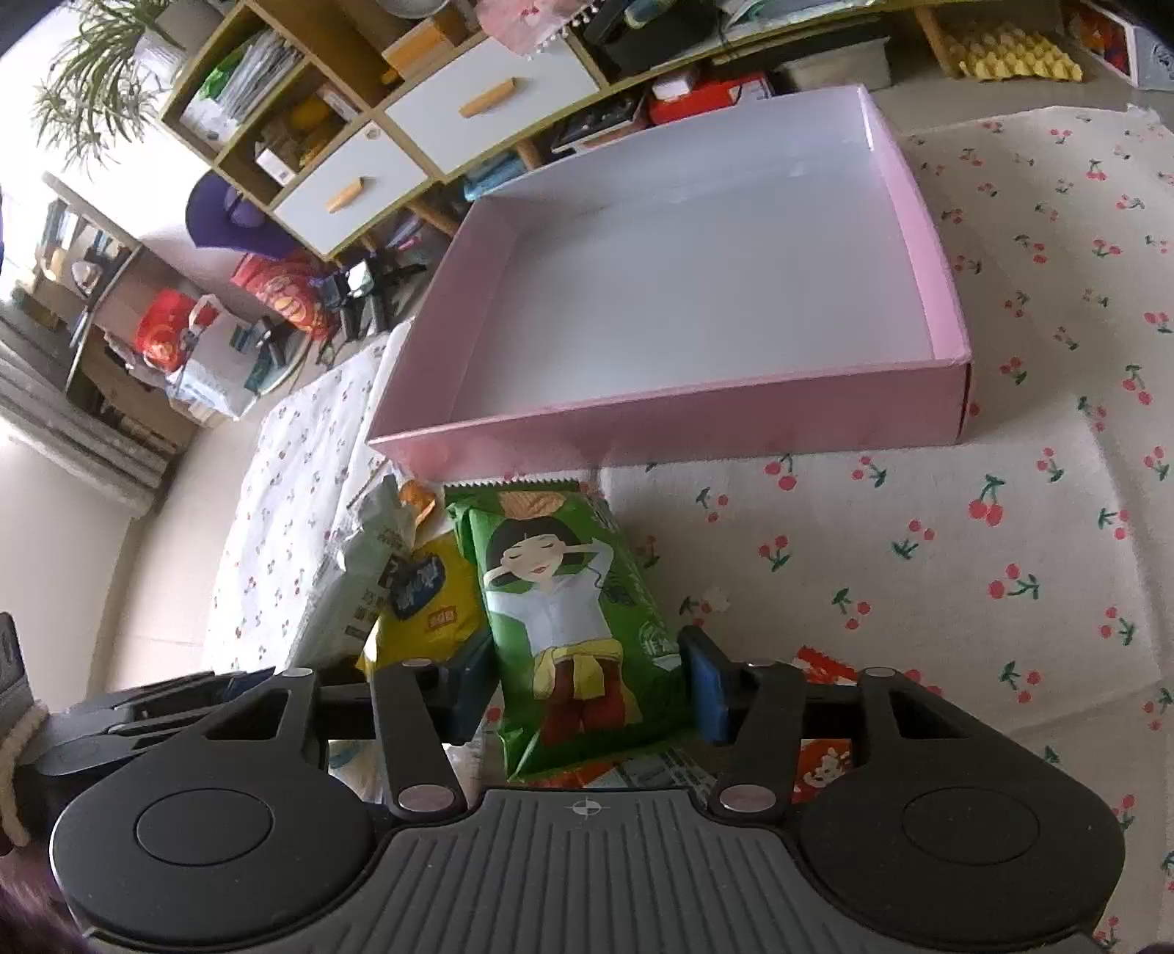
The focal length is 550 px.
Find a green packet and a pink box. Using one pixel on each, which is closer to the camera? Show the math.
Green packet: at (593, 680), depth ≈ 11.6 cm
Pink box: at (727, 282), depth ≈ 23.7 cm
Comparison: 11.6 < 23.7
Answer: green packet
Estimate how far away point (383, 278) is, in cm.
112.9
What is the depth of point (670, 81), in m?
0.746
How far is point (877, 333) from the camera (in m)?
0.186
